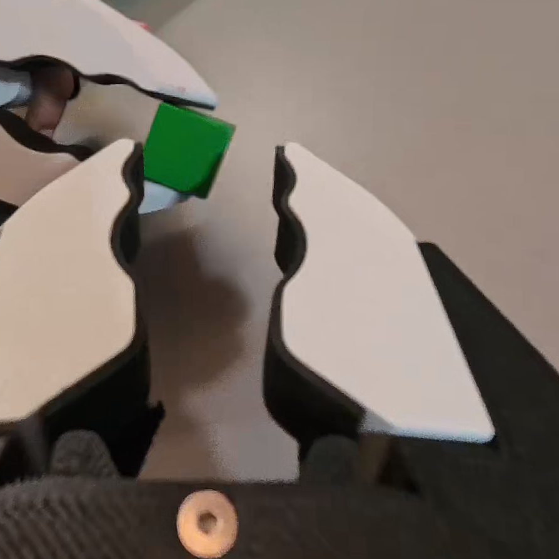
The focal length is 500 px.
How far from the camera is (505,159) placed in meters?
0.212

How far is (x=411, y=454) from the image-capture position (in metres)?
0.070

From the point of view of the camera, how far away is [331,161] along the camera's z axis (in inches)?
9.02

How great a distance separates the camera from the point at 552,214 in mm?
199

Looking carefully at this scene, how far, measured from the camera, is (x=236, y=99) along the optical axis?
0.258 meters

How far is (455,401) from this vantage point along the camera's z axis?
0.075 metres

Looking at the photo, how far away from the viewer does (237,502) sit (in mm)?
58

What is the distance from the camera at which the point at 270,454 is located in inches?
7.33
